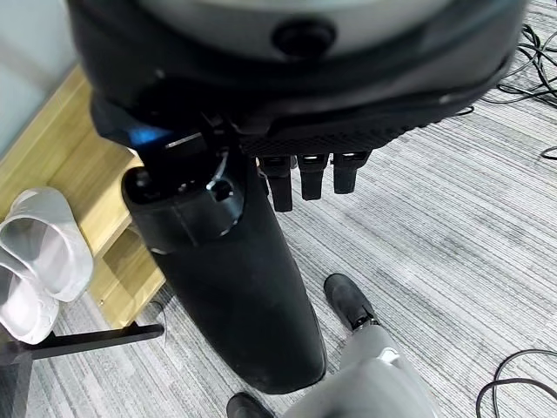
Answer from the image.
### Estimate how far from the lens the spot at (409, 145) is.
626 mm

### I'm trying to figure out if the spot at (261, 187) or the spot at (23, 61) is closer to the camera. Which?
the spot at (261, 187)

### Need depth of the spot at (413, 145) from the camera.
623 mm

### What is the depth value of the spot at (372, 303)?
559 mm

### In terms of depth, which comes first from the camera: the spot at (10, 380) or the spot at (281, 143)?
the spot at (281, 143)

### How far from the spot at (261, 187) is the spot at (281, 143)?
15 mm

### Could you work out the distance between the spot at (23, 61) and the spot at (372, 303)?
749 mm

